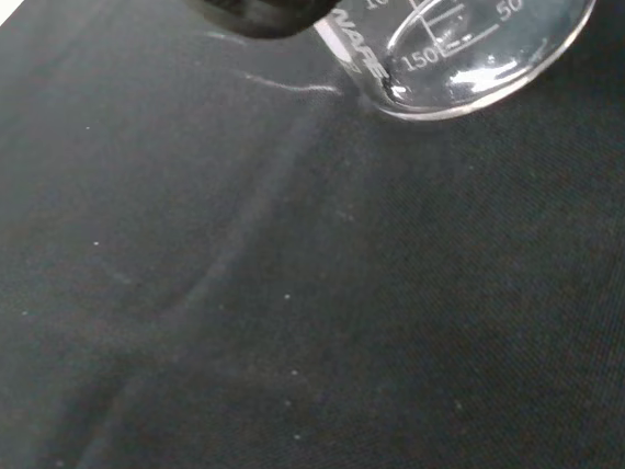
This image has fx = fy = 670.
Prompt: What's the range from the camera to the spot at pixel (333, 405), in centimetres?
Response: 13.1

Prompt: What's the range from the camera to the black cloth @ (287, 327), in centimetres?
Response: 15.2

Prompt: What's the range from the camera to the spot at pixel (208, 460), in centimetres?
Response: 14.1

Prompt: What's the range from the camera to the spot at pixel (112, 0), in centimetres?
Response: 43.0

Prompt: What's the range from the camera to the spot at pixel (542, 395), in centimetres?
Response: 10.8

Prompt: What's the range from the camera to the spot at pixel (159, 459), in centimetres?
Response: 15.0

